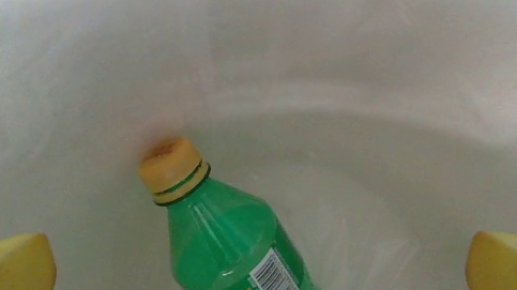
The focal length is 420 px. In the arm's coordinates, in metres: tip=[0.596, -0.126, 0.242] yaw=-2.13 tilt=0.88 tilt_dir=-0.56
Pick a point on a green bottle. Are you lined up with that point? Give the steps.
Green bottle: at (241, 265)
Where the gripper would land, going straight down: (260, 269)
Gap right in the picture ≈ -0.009 m
Gap up in the picture ≈ 0.001 m
Picture right, in the arm's axes = (cos(yaw), sin(yaw)) = (cos(-2.13), sin(-2.13)) = (-0.531, -0.848)
Picture up, in the arm's axes = (-sin(yaw), cos(yaw)) = (0.848, -0.531)
Move = gap right × picture right + gap up × picture up = -0.009 × (-0.531, -0.848) + 0.001 × (0.848, -0.531) = (0.006, 0.007) m
Goal = tip + move = (0.596, -0.126) + (0.006, 0.007) = (0.602, -0.119) m
Distance to move = √(0.006² + 0.007²) = 0.009 m
Lined up (within 0.02 m)? 0.009 < 0.02, so yes
